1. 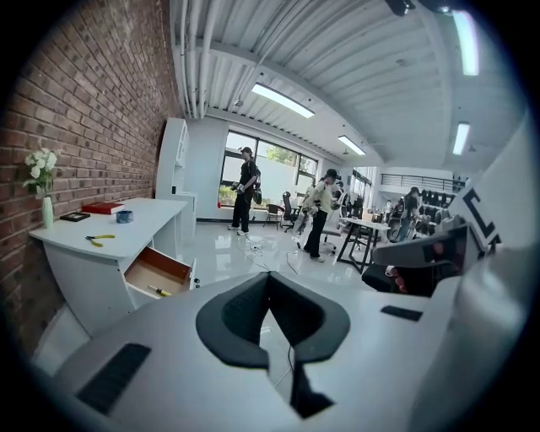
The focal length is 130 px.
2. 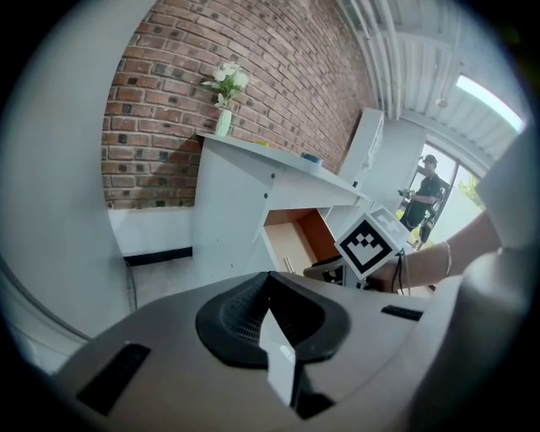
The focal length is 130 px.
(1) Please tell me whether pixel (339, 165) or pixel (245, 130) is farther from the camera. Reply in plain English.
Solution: I think pixel (339, 165).
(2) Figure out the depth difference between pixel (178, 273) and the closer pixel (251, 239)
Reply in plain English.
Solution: 0.40 m more distance.
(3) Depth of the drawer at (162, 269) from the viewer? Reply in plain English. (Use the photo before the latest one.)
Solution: 0.54 m or so.
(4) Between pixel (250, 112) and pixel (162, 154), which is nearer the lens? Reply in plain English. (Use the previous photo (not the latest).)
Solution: Pixel (162, 154) is nearer.
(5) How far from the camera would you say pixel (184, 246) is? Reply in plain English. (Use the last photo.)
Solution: 0.70 m, roughly.
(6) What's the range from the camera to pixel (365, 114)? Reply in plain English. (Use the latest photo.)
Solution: The camera is 1.16 m from pixel (365, 114).
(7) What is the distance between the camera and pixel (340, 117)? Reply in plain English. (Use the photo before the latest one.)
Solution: Roughly 1.93 m from the viewpoint.
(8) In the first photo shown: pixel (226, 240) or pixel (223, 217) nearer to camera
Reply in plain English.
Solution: That's pixel (226, 240).
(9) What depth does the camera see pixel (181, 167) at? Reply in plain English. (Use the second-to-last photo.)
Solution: Approximately 2.07 m.
